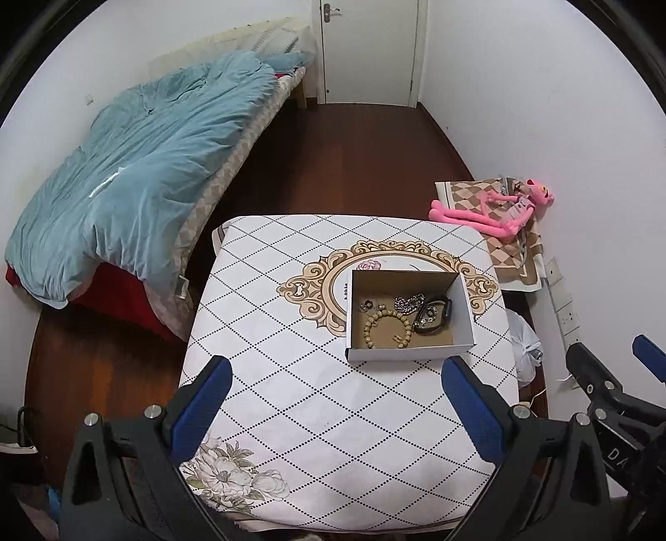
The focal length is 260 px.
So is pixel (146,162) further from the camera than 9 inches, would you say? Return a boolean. True
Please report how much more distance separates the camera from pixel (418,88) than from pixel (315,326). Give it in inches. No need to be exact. 54 inches
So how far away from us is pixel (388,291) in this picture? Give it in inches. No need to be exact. 16 inches
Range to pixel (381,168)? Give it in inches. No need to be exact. 54 inches
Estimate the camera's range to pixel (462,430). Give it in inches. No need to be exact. 12 inches
